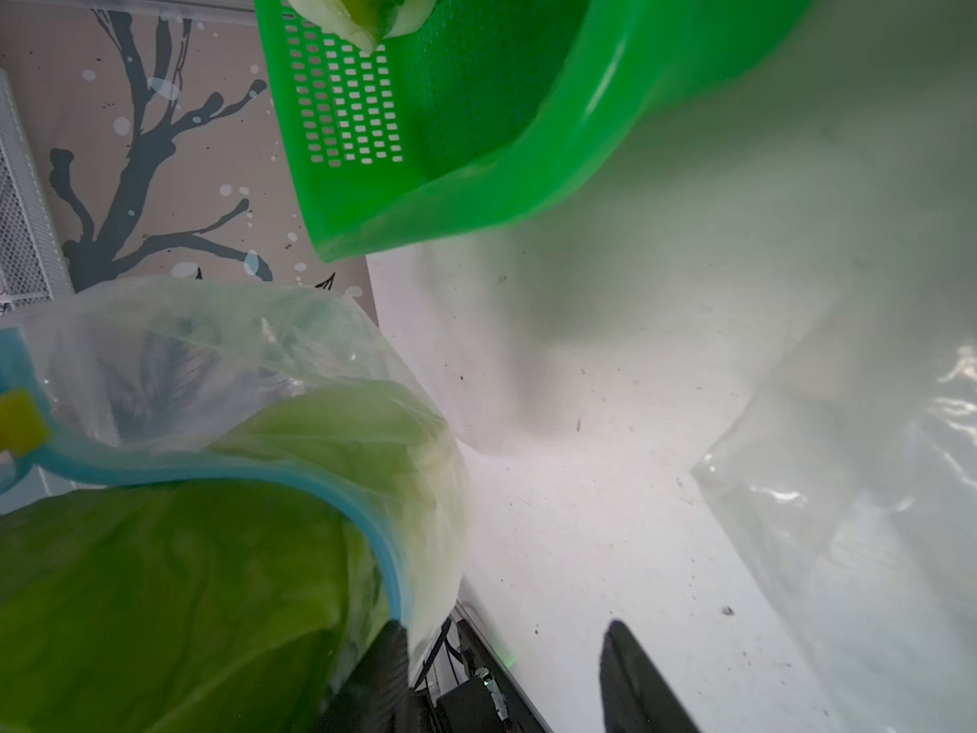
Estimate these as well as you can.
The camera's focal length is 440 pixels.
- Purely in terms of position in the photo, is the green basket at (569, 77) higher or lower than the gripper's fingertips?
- Higher
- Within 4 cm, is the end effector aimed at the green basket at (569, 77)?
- No
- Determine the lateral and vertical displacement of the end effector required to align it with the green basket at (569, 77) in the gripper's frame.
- 1.1 cm right, then 9.8 cm up
